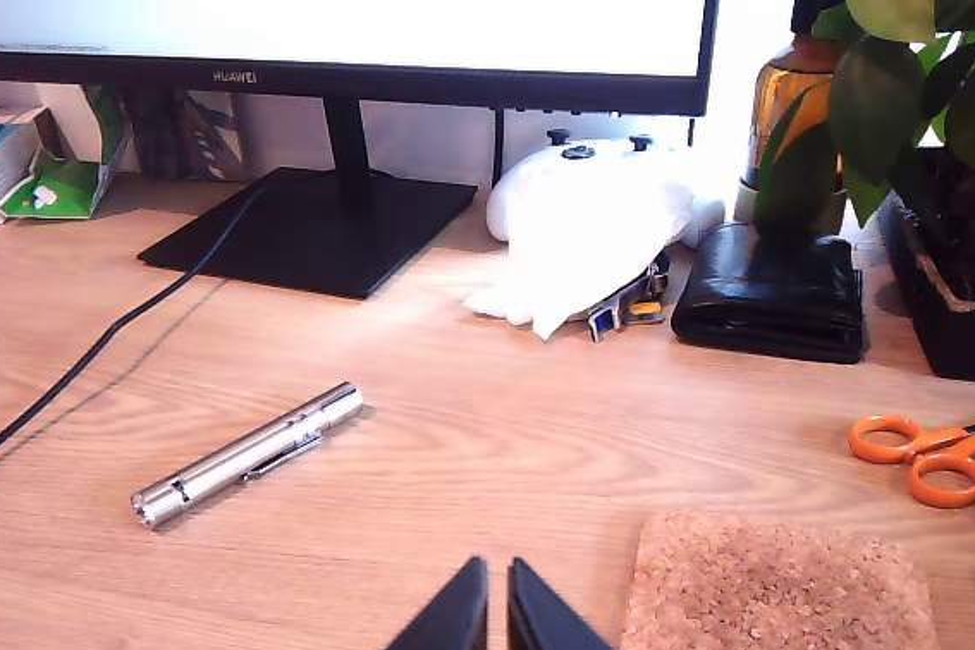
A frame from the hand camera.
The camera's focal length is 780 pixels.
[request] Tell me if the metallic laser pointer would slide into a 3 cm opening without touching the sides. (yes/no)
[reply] Yes.
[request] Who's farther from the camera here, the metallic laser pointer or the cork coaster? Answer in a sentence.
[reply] The metallic laser pointer is more distant.
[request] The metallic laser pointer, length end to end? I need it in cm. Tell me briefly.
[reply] 11.2 cm or so.
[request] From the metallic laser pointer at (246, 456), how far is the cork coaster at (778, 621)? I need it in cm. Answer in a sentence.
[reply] My estimate is 22.4 cm.
